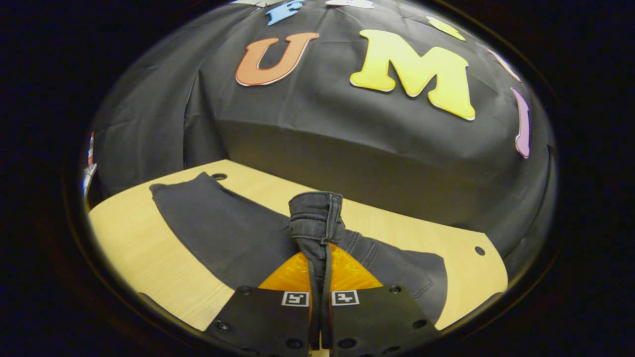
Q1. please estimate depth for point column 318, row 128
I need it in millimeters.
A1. 370 millimetres

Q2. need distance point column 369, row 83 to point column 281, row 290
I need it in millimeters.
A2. 449 millimetres

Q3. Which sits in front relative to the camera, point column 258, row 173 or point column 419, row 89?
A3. Point column 419, row 89

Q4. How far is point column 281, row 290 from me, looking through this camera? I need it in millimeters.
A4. 72 millimetres

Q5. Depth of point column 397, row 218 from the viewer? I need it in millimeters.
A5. 395 millimetres

